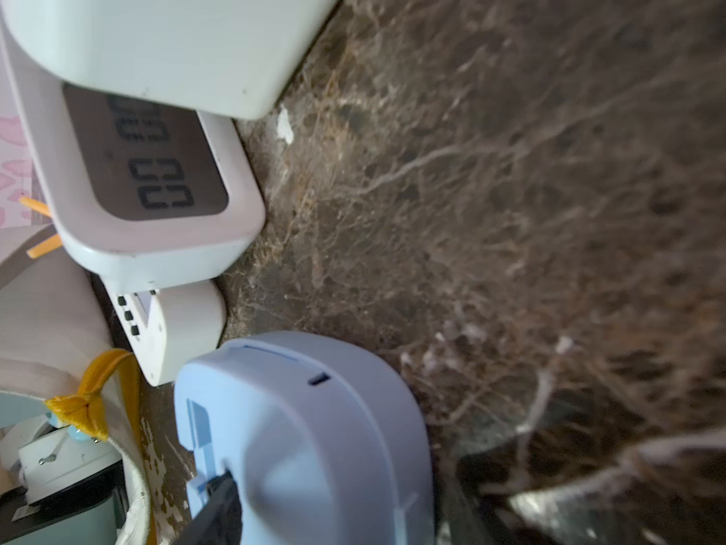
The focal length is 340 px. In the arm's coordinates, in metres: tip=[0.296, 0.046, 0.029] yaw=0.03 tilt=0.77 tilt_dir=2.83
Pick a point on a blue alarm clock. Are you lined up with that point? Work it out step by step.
Blue alarm clock: at (306, 400)
Where the gripper would land if lowered vertically: (344, 499)
Error right in the picture ≈ -0.003 m
Error up in the picture ≈ 0.030 m
Picture right, in the arm's axes = (cos(yaw), sin(yaw)) = (cos(0.03), sin(0.03)) = (1.000, 0.030)
Picture up, in the arm's axes = (-sin(yaw), cos(yaw)) = (-0.030, 1.000)
Move = error right * picture right + error up * picture up = -0.003 * (1.000, 0.030) + 0.030 * (-0.030, 1.000) = (-0.004, 0.030) m
Target = tip + move = (0.296, 0.046) + (-0.004, 0.030) = (0.292, 0.076) m
Length of the move = sqrt((-0.004)^2 + 0.030^2) = 0.030 m
Lined up (within 0.02 m)? 0.030 >= 0.02, so no
